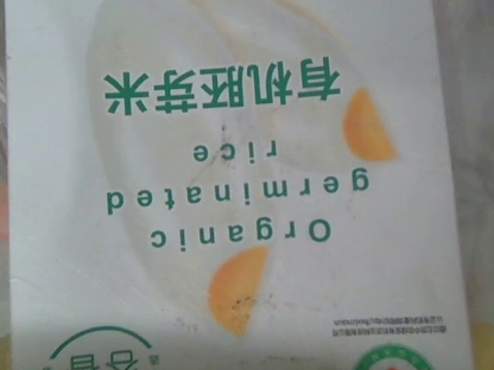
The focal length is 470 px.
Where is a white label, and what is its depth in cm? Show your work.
Location: (236, 276)
Opposite edges: (10, 174), (451, 165)
Size in the image = √((451 - 10)² + (174 - 165)²) = 441 px
True size ≈ 5.8 cm
Depth = focal length × true size / size in the image = 470 × 5.8 / 441 = 6.2 cm
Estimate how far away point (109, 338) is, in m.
0.058
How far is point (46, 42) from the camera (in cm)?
6.3
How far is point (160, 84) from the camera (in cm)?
6.1
